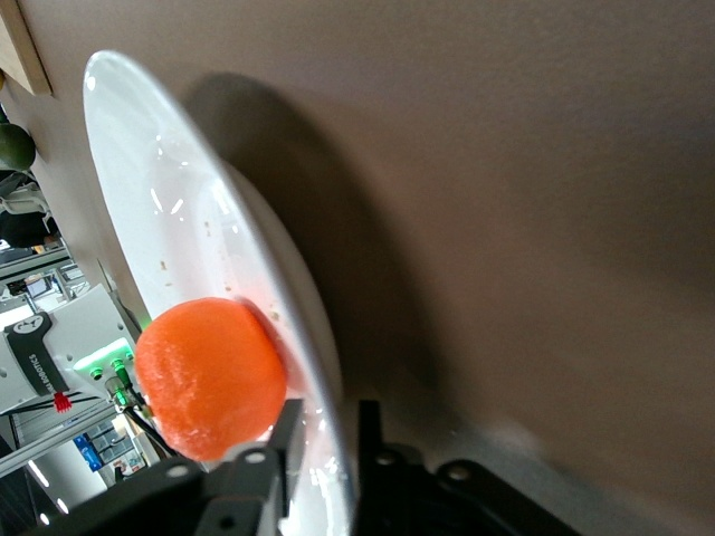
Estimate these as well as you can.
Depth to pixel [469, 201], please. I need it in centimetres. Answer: 9.6 cm.
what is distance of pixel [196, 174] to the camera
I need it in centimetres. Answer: 19.1 cm.
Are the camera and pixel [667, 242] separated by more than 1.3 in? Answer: Yes.
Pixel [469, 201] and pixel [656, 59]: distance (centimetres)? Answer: 4.2 cm.
